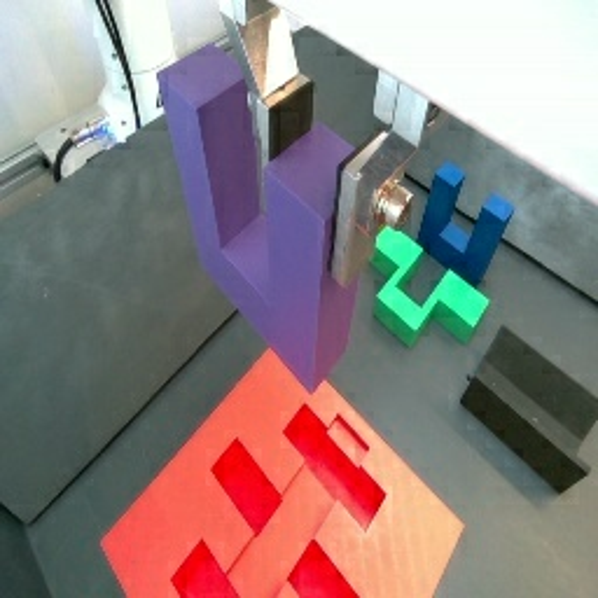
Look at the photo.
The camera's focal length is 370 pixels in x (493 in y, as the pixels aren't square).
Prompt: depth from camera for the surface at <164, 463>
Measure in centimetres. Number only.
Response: 41

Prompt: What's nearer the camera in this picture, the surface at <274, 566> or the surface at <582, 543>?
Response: surface at <274, 566>

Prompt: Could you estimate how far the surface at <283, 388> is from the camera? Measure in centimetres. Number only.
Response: 39

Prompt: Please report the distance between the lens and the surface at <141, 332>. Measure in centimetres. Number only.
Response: 43

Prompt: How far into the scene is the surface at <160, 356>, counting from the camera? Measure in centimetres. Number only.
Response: 44

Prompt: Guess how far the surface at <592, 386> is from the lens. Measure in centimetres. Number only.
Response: 45

